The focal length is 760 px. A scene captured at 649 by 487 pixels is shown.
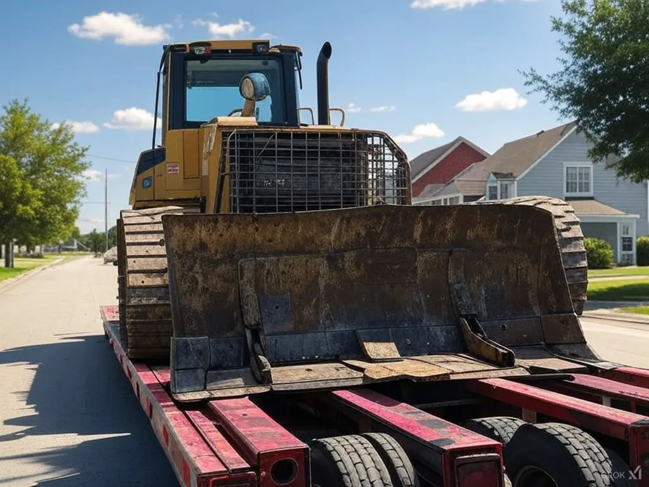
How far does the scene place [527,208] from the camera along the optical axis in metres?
5.48

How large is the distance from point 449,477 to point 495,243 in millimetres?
2818

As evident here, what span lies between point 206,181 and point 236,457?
4.52 m

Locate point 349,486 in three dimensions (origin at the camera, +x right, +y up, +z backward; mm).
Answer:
(102, -983, -3068)

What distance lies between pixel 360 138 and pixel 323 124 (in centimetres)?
188

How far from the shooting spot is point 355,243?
5246 mm

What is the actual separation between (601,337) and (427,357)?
307 inches

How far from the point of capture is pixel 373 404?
393cm

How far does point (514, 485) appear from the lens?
132 inches

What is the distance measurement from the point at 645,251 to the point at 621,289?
18215 mm

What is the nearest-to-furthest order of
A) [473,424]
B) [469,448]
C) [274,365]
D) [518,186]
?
[469,448], [473,424], [274,365], [518,186]

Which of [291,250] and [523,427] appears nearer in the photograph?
[523,427]

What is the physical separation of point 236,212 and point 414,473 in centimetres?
357

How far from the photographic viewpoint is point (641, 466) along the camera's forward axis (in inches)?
127

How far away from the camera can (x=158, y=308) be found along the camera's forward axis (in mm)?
5895

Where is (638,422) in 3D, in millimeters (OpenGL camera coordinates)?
(1359, -775, -3273)

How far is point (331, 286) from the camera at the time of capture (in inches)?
203

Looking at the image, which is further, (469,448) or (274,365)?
(274,365)

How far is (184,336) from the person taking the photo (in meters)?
4.73

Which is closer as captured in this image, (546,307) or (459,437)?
(459,437)

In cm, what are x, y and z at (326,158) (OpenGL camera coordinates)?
(1, 73, -652)

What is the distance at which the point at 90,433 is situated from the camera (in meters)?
6.05

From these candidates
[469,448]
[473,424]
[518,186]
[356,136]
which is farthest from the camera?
[518,186]
